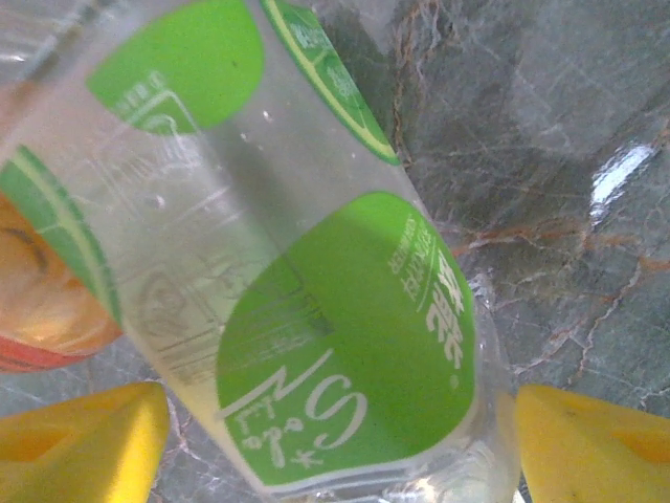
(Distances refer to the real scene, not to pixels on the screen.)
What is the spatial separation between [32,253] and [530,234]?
10.7 cm

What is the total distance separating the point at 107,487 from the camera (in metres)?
0.070

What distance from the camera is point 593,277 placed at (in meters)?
0.103

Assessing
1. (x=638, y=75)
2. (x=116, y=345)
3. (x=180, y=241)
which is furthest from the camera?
(x=116, y=345)

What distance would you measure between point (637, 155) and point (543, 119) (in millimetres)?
22

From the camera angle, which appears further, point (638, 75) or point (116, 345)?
point (116, 345)

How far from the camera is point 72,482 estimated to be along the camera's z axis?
61 mm

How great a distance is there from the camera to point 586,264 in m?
0.102

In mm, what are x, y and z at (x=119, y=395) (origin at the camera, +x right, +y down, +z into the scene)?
(-44, 30, 81)

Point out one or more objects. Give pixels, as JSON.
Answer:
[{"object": "clear green-labelled bottle", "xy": [345, 346]}]

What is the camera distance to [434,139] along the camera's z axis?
0.098 metres

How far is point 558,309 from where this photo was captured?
10.9cm

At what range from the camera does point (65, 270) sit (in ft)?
0.254

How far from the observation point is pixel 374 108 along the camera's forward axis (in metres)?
0.098

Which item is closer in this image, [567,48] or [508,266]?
[567,48]

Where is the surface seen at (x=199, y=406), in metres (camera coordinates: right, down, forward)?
(-0.023, 0.026, 0.067)

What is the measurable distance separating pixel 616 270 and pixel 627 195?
2.0 centimetres

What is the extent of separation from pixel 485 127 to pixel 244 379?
75 mm
